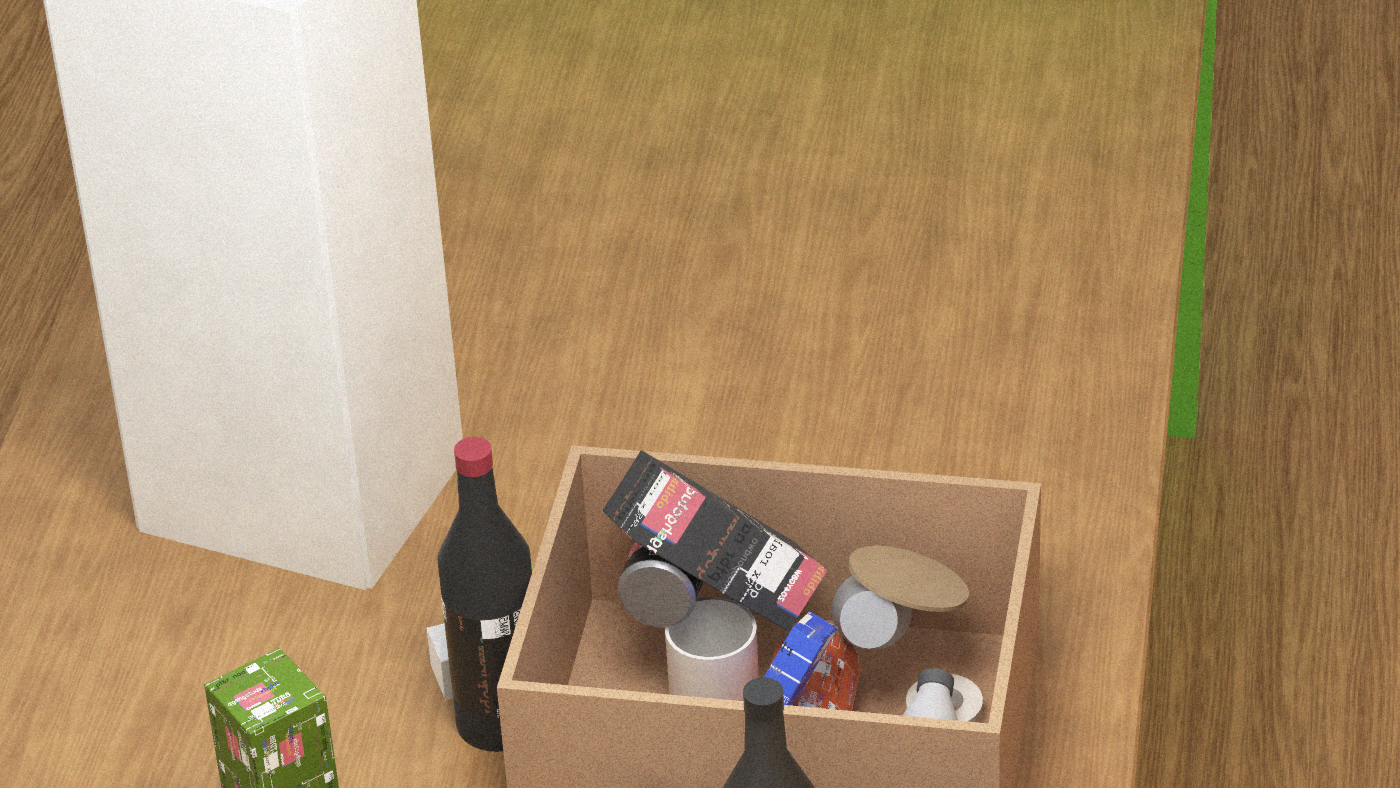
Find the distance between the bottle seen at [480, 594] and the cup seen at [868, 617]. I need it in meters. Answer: 0.32 m.
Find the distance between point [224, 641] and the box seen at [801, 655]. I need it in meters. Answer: 0.57 m.
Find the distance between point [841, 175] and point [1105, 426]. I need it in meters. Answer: 0.46 m.
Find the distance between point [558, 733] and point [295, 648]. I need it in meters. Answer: 0.37 m.
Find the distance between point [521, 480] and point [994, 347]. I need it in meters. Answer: 0.47 m.
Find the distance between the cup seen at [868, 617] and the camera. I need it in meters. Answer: 3.22 m.
